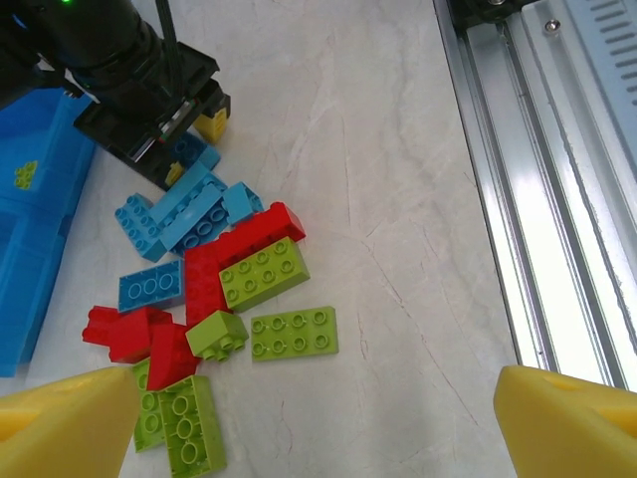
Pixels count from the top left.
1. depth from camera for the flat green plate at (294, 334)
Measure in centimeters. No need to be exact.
About 28 cm.
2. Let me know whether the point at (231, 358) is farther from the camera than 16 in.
No.
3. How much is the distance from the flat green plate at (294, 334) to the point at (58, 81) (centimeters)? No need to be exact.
About 22 cm.
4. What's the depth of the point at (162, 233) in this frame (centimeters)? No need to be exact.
About 32 cm.
